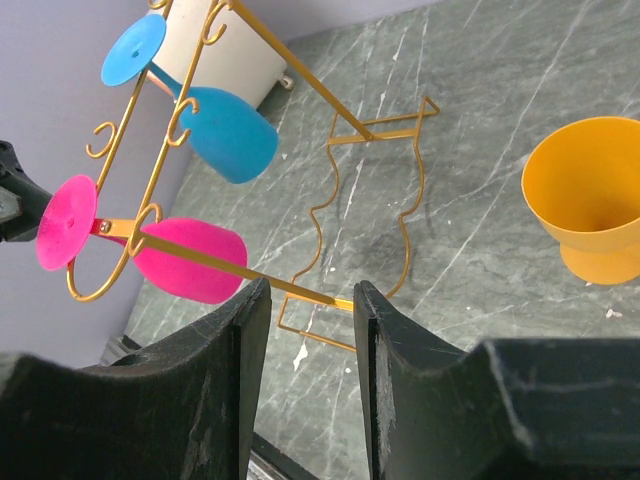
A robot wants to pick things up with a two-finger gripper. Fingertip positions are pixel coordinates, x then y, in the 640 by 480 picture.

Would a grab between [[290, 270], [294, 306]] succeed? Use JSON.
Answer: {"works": true}

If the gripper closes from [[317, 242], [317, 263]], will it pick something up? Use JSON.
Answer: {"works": false, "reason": "misses"}

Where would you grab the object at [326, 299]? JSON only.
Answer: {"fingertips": [[291, 302], [296, 274]]}

